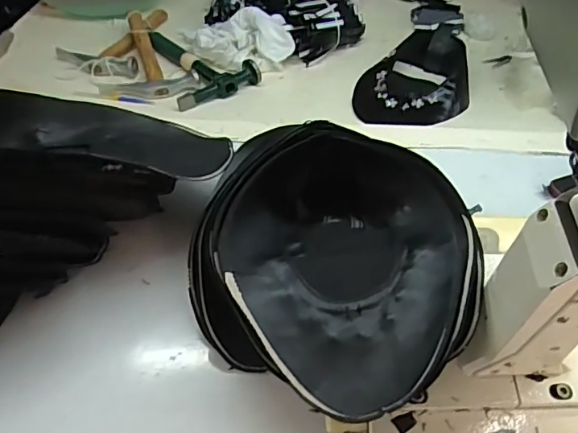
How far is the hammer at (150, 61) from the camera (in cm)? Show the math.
Opposite edges: (99, 85), (197, 84)
Real size across the view ≈ 16.0 cm
Size in pixels = √((197 - 99)² + (85 - 84)²) = 98 px
Focal length ≈ 510 px
Distance from the camera = focal length · real size / size in pixels = 510 · 16.0 / 98 = 83.3 cm
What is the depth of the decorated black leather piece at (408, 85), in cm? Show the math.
Opposite edges: (354, 87), (469, 87)
Real size across the view ≈ 19.1 cm
Size in pixels = 469 - 354 = 115 px
Distance from the camera = focal length · real size / size in pixels = 510 · 19.1 / 115 = 84.7 cm
